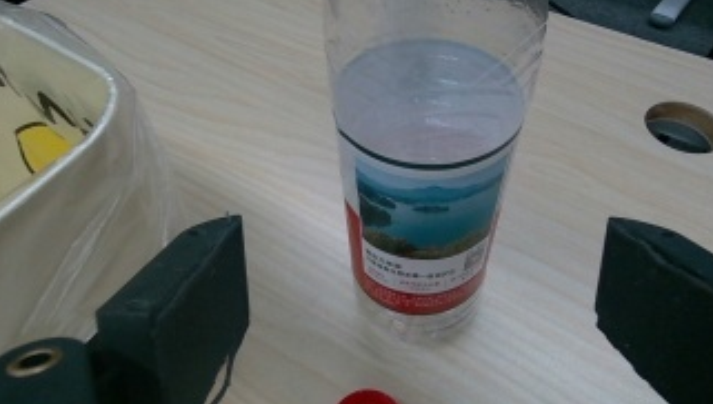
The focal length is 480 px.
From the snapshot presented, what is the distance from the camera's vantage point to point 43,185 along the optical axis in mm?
117

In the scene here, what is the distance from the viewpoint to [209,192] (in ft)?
1.002

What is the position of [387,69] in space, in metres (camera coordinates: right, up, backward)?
(0.008, 0.034, -0.123)

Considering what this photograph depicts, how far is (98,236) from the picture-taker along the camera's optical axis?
5.31 inches

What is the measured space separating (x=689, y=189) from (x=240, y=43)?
343mm

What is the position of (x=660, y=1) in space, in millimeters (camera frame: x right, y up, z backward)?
(921, 609, -1419)

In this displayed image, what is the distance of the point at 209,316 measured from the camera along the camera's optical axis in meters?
0.079

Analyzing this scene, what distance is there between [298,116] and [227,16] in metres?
0.154

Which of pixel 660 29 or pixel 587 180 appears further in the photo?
pixel 660 29

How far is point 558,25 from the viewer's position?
0.388 m

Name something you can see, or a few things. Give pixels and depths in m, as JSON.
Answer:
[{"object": "tub", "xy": [9, 200], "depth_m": 0.114}, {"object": "bottle", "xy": [429, 134], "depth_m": 0.129}]

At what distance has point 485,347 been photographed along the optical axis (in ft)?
0.754

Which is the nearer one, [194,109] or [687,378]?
[687,378]

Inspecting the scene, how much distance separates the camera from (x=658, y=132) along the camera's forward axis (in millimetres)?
317

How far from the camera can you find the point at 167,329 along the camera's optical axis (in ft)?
0.218

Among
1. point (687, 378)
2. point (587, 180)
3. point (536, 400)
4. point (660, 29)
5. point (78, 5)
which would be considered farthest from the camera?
point (660, 29)

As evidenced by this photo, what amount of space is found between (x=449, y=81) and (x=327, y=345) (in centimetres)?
15.8

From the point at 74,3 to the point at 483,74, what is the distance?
477 millimetres
